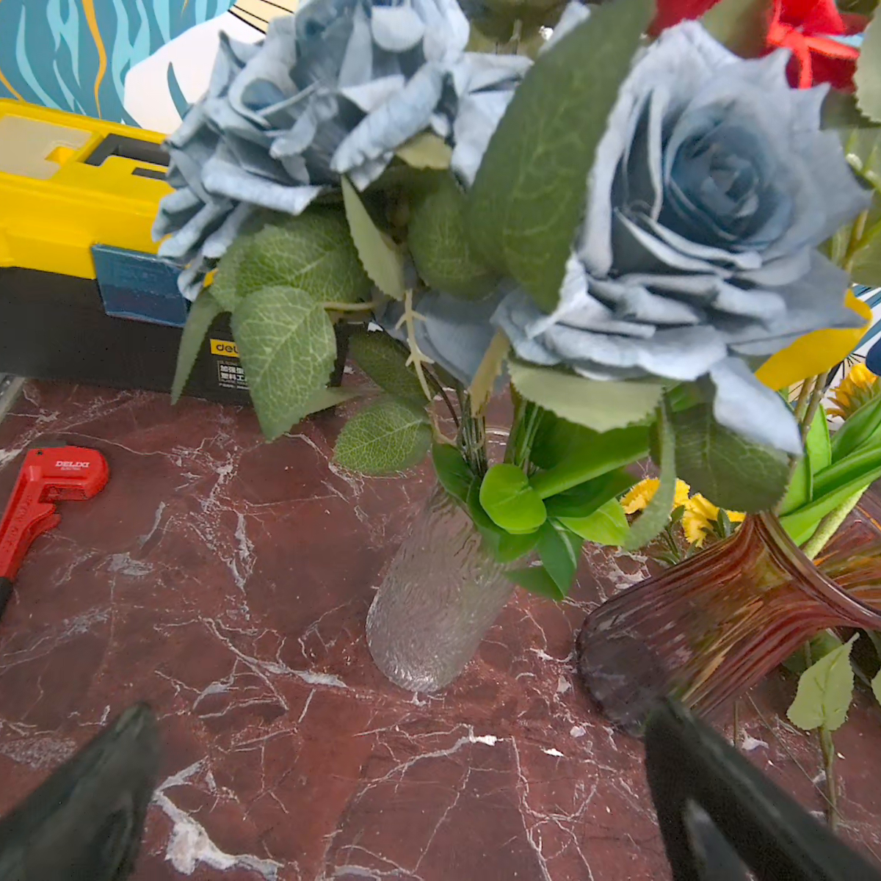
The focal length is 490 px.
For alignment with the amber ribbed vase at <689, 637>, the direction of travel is right.
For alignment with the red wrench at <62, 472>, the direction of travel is left.
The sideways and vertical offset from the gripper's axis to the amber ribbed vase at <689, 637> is 19.0 cm right and 16.9 cm down.
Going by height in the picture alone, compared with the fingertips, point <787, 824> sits lower.
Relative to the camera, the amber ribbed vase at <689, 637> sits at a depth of 32.6 cm.
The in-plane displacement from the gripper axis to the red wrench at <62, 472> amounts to 27.0 cm left and 11.2 cm down.
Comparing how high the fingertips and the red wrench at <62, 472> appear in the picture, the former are lower.
